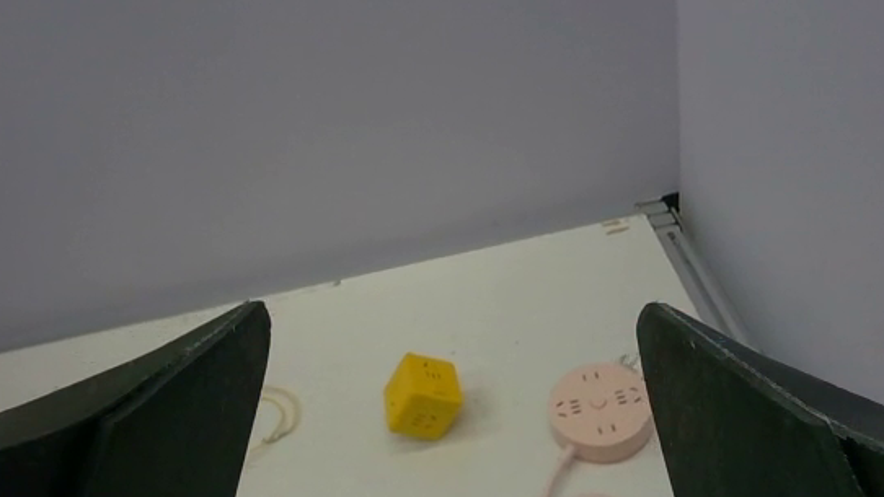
Shifting my gaze from the yellow cube socket to the pink adapter in this shot, do my eyes move left or right? Answer in JSON.
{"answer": "right"}

Sliding the pink adapter straight sideways in the image until it meets the yellow cube socket, which direction would it travel: left or right? Answer in JSON.
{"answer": "left"}

